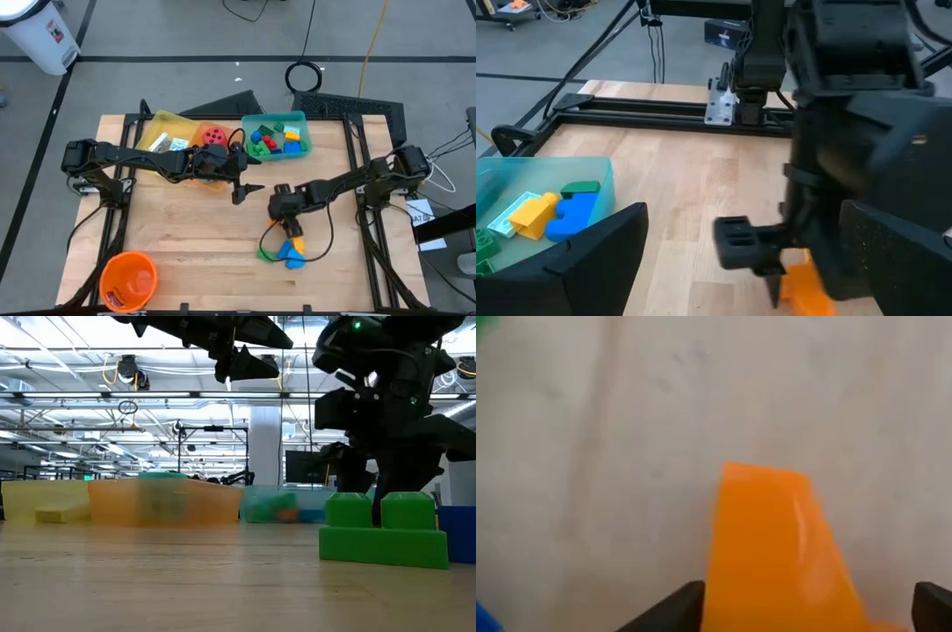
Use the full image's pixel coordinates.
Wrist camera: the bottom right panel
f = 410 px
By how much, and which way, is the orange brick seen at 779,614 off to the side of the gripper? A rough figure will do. 9 mm to the left
